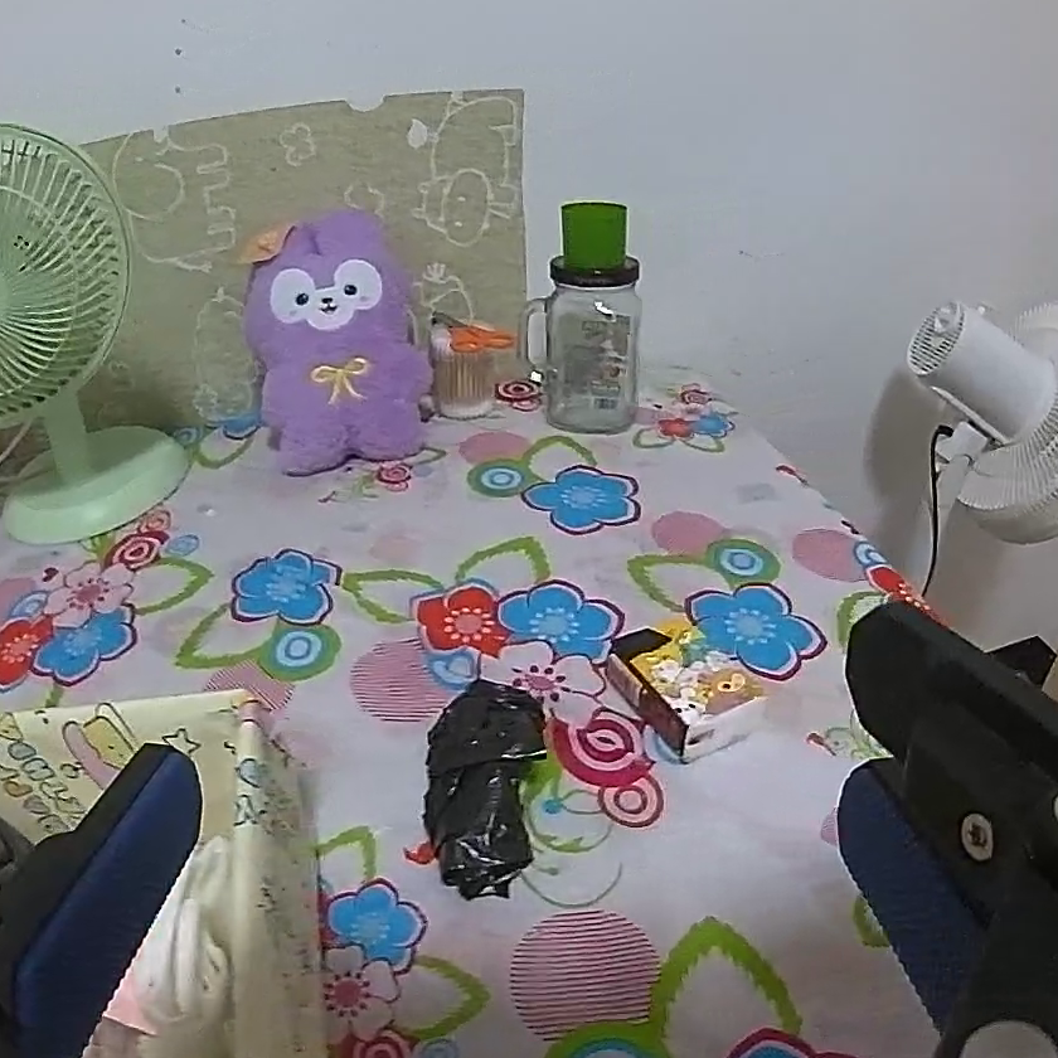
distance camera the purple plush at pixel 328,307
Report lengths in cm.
58.3
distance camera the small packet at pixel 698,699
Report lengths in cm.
35.5
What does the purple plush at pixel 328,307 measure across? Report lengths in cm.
12.5
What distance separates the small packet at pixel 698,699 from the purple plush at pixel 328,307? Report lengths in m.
0.415
